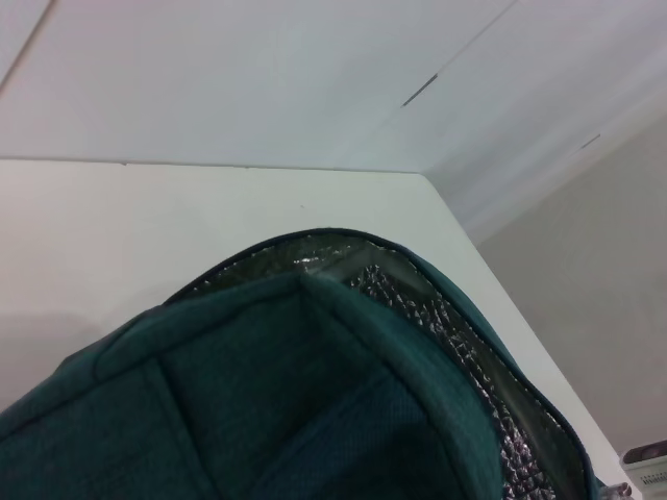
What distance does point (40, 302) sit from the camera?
1.154 feet

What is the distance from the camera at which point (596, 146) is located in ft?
4.399

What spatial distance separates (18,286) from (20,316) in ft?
0.060

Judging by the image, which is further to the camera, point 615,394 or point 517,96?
point 615,394

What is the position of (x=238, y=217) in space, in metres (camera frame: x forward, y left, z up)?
(0.526, 0.073, 0.030)

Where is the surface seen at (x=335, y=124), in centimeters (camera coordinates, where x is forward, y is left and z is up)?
(58.7, -0.8, 11.9)

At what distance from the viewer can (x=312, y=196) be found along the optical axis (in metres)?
0.631

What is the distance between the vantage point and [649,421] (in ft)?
5.180

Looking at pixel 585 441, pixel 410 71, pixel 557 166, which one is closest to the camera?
pixel 410 71

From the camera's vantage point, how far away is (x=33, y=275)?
35.9 cm

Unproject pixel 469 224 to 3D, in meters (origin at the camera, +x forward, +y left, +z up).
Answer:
(1.386, -0.311, 0.062)

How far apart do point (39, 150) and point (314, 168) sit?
1.018ft

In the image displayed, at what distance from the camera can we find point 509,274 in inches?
66.33

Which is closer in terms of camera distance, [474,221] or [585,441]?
[585,441]

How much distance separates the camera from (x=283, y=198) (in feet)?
1.944

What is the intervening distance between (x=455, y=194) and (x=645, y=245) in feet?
2.269

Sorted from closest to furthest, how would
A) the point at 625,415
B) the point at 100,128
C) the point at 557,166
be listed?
the point at 100,128 < the point at 557,166 < the point at 625,415

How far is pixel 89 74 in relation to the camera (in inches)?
14.26

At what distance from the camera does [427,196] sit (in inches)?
33.66

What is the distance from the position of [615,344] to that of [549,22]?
3.866 feet

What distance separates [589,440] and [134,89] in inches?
26.08

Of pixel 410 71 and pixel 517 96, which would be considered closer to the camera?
pixel 410 71

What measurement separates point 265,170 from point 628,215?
3.938ft
